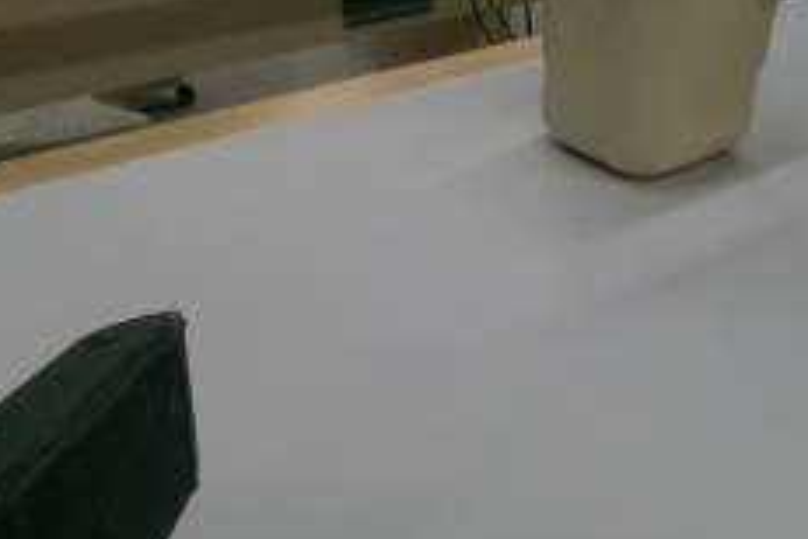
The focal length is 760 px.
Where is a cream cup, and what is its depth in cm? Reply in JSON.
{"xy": [662, 26], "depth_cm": 29.9}
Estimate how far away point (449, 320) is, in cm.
26.6
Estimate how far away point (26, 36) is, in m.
1.226
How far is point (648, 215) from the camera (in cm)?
32.1
